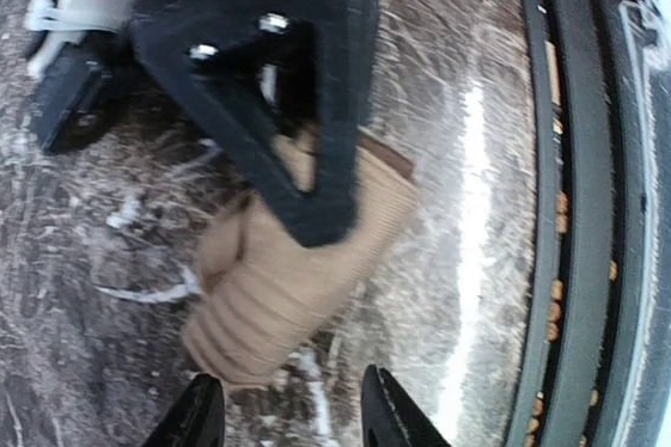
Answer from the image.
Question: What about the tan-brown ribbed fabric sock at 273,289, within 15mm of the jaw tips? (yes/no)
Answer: no

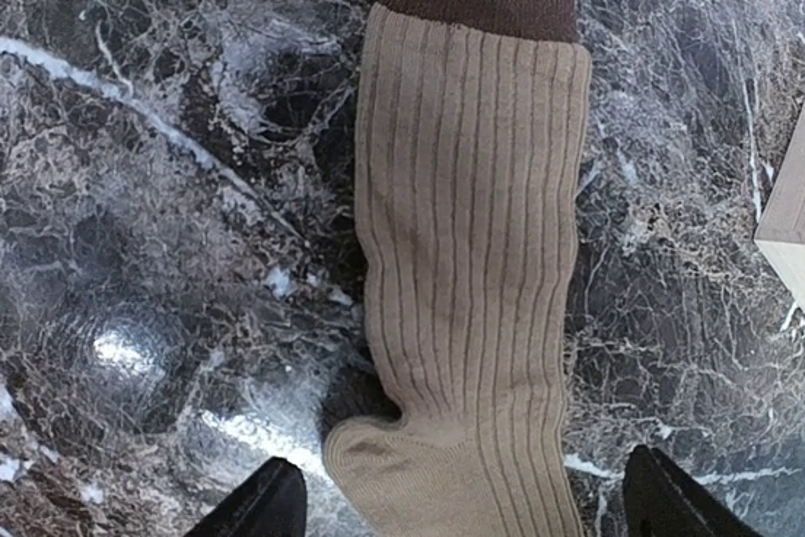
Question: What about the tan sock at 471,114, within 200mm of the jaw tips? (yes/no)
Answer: yes

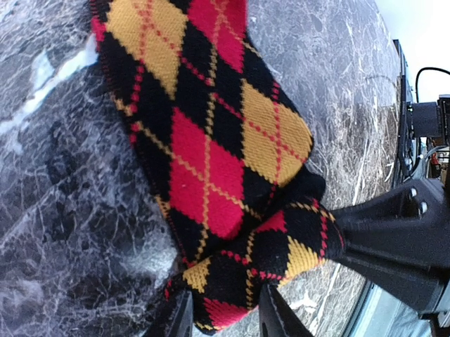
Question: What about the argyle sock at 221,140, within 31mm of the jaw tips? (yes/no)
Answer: no

